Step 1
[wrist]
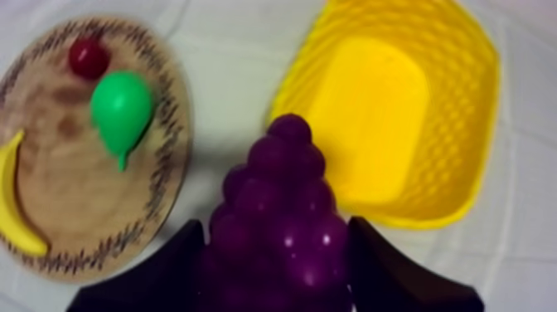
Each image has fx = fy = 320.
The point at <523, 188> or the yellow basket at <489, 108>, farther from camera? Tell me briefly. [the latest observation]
The point at <523, 188> is deeper.

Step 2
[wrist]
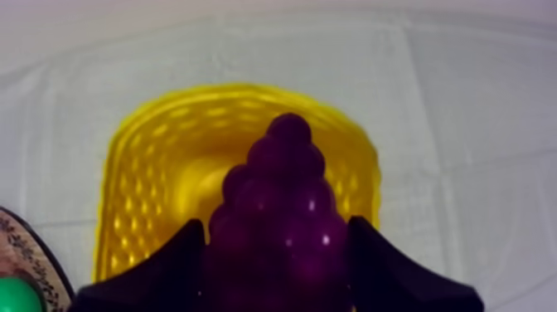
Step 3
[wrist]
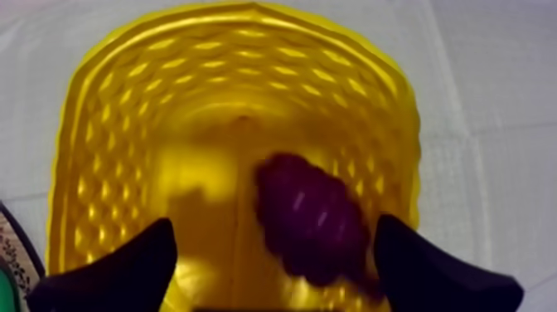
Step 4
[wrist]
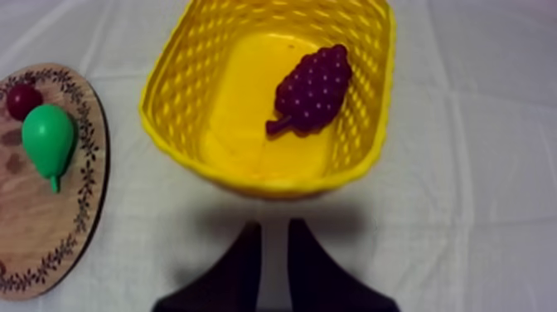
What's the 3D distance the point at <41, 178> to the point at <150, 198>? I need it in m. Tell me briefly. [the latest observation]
They're about 0.149 meters apart.

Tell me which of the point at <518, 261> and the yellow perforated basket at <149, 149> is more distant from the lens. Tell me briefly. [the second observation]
The point at <518, 261> sits farther back.

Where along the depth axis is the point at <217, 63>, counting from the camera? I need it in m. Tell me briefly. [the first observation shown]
I'd say 0.331 meters.

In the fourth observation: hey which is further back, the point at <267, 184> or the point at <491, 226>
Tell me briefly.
The point at <491, 226> is the more distant one.

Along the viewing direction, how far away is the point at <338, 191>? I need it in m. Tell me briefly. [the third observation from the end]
About 0.254 meters.

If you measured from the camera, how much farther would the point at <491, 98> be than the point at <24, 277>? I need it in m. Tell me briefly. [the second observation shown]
Close to 0.098 meters.

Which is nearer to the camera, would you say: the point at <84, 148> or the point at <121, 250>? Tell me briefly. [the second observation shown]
The point at <121, 250> is closer to the camera.

